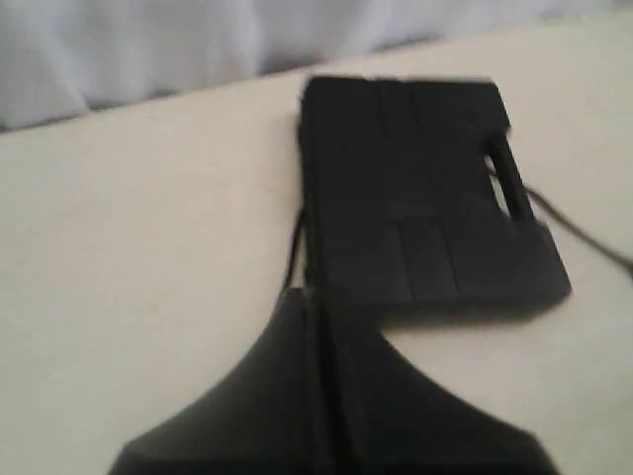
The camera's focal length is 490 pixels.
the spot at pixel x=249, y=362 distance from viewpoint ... 3.2 inches
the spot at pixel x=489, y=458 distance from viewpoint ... 1.9 inches
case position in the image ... x=415, y=188
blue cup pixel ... Not in this picture
